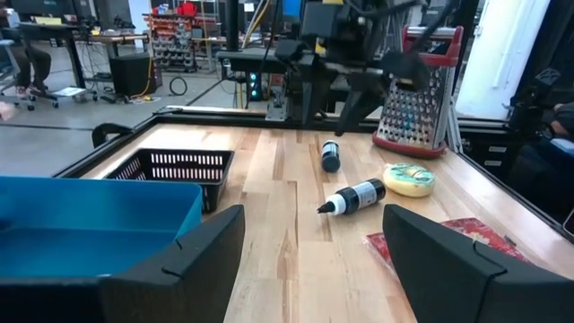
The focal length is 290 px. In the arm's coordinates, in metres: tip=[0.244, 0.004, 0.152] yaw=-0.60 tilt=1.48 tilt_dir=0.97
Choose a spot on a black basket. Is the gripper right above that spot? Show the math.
Black basket: at (174, 165)
Spot straight below the gripper: below the image
Gap right in the image: about -0.194 m
Gap up in the image: about 0.333 m
Image right, in the arm's axes = (cos(yaw), sin(yaw)) = (cos(-0.60), sin(-0.60)) = (0.825, -0.565)
Image up, in the arm's axes = (-sin(yaw), cos(yaw)) = (0.565, 0.825)
Move = gap right * image right + gap up * image up = -0.194 * (0.825, -0.565) + 0.333 * (0.565, 0.825) = (0.028, 0.384) m
Goal = tip + move = (0.244, 0.004) + (0.028, 0.384) = (0.272, 0.388) m
Distance to move = sqrt(0.028^2 + 0.384^2) = 0.385 m
Lined up (within 0.02 m)? 0.385 >= 0.02, so no
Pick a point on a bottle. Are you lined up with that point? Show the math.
Bottle: at (357, 196)
Spot straight below the gripper: below the image
Gap right in the image: about 0.088 m
Gap up in the image: about 0.260 m
Image right, in the arm's axes = (cos(yaw), sin(yaw)) = (cos(-0.60), sin(-0.60)) = (0.825, -0.565)
Image up, in the arm's axes = (-sin(yaw), cos(yaw)) = (0.565, 0.825)
Move = gap right * image right + gap up * image up = 0.088 * (0.825, -0.565) + 0.260 * (0.565, 0.825) = (0.220, 0.165) m
Goal = tip + move = (0.244, 0.004) + (0.220, 0.165) = (0.464, 0.169) m
Distance to move = sqrt(0.220^2 + 0.165^2) = 0.275 m
Lined up (within 0.02 m)? 0.275 >= 0.02, so no
